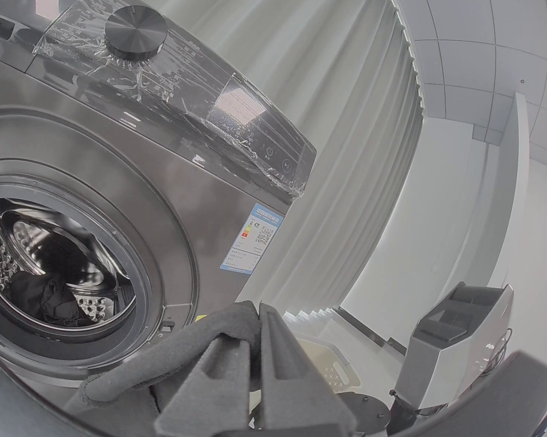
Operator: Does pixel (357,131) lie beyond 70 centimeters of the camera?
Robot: Yes.
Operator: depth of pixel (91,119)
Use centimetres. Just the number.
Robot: 11.2
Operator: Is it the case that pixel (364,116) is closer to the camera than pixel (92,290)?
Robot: No.
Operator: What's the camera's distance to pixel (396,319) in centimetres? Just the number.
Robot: 187.1
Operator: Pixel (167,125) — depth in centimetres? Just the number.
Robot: 15.7
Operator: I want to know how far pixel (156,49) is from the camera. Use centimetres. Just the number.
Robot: 11.4
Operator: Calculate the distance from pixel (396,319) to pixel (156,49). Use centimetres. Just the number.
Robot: 265.8
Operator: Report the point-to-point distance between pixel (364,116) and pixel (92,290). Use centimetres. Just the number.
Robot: 156.8
